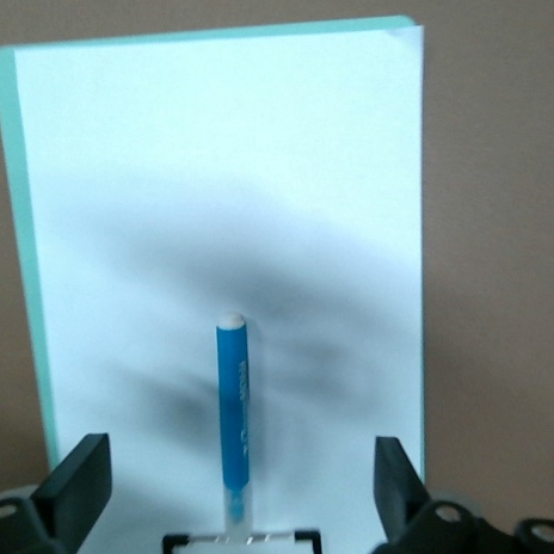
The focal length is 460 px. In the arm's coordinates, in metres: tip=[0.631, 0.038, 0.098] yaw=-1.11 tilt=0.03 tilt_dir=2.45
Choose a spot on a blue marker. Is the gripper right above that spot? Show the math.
Blue marker: at (233, 404)
Going straight down, the gripper lands at: (261, 364)
Error right in the picture: about -0.016 m
Error up in the picture: about -0.018 m
Picture right, in the arm's axes = (cos(yaw), sin(yaw)) = (cos(-1.11), sin(-1.11)) = (0.445, -0.896)
Picture up, in the arm's axes = (-sin(yaw), cos(yaw)) = (0.896, 0.445)
Move = error right * picture right + error up * picture up = -0.016 * (0.445, -0.896) + (-0.018) * (0.896, 0.445) = (-0.023, 0.006) m
New position = tip + move = (0.631, 0.038) + (-0.023, 0.006) = (0.608, 0.044) m
Length of the move = sqrt((-0.023)^2 + 0.006^2) = 0.024 m
Lined up (within 0.02 m)? 0.024 >= 0.02, so no
